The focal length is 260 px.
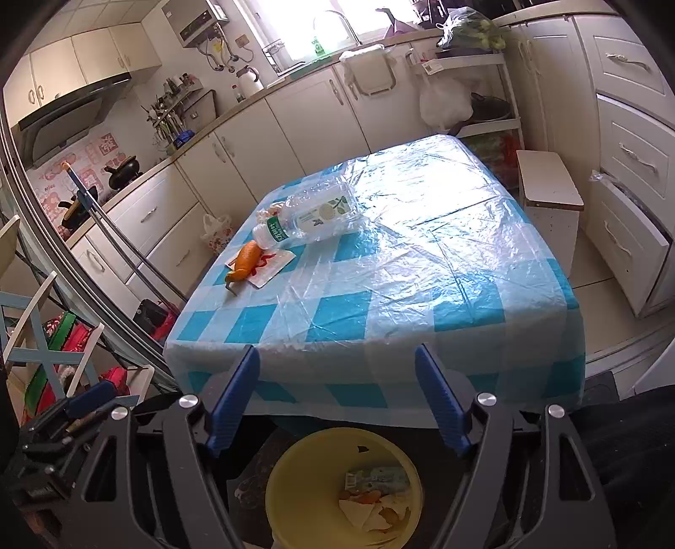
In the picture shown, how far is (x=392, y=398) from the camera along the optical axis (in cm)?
23.6

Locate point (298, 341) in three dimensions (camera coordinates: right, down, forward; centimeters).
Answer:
(-3.6, 5.3, 22.9)

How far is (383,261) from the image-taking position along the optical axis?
0.266 meters

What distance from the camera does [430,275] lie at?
0.222 metres

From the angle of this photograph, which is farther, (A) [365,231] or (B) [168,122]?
(B) [168,122]

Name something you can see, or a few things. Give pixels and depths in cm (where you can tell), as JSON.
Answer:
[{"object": "clear plastic bottle", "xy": [312, 216]}, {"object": "orange peel", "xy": [246, 262], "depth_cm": 36.3}, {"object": "paper wrapper", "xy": [270, 266], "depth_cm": 35.2}, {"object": "blue-checked table", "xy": [422, 275], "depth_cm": 22.8}, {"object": "white stool", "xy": [549, 190], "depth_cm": 46.7}]

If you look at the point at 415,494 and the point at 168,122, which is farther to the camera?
the point at 168,122

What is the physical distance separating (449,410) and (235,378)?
0.078m

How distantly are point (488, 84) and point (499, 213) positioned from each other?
107.6 centimetres

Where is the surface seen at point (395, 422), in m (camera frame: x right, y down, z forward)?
(0.066, 0.159, 0.260)

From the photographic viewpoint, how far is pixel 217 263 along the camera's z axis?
1.479ft

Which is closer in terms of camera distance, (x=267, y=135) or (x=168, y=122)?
(x=267, y=135)

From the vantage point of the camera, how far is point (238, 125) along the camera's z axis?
1.120 m

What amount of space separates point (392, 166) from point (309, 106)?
876mm

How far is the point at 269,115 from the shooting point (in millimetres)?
1078

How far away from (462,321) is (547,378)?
12.0 centimetres

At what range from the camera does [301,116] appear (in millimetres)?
1067

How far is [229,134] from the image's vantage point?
116.2 cm
